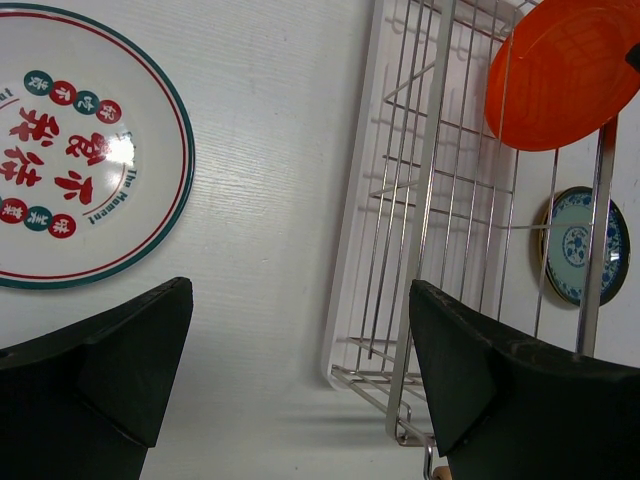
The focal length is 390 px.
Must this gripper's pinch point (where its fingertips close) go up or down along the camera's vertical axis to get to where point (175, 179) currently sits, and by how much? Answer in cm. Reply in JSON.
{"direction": "up", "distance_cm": 6.9}

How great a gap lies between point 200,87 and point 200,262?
153 millimetres

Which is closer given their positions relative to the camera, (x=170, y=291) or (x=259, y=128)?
(x=170, y=291)

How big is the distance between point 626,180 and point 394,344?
43.3 centimetres

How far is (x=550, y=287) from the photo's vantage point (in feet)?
1.60

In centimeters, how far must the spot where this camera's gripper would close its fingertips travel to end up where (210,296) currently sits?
21.2

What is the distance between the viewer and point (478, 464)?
3.41 inches

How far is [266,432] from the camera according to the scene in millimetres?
360

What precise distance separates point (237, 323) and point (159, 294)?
0.24 m

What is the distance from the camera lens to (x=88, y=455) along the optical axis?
8.4 centimetres

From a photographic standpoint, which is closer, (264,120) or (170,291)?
(170,291)

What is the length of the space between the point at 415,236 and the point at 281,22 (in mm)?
250

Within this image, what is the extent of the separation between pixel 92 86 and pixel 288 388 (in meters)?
0.30

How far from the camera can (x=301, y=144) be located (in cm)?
37.3

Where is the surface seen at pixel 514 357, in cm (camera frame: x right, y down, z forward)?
(3.8, 2.2, 7.4)

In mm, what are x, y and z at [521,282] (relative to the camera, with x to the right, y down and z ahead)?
(253, 47, 472)

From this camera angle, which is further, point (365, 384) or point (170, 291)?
point (365, 384)

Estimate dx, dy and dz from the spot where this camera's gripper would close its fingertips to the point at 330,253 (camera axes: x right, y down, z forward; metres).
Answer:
(0.023, -0.007, 0.234)

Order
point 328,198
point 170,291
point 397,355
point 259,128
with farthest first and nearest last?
point 328,198 > point 259,128 > point 397,355 > point 170,291

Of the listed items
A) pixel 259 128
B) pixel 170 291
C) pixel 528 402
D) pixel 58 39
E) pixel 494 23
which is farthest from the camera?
pixel 494 23

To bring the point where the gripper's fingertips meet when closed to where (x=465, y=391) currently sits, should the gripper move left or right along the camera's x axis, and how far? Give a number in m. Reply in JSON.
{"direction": "right", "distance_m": 0.042}

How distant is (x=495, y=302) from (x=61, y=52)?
19.06 inches

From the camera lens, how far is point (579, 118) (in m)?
0.32

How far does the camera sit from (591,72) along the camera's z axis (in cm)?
32.5

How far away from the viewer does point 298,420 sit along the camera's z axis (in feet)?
1.22

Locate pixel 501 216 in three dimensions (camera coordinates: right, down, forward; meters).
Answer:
(0.224, -0.032, 0.462)

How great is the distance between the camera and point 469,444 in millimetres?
91
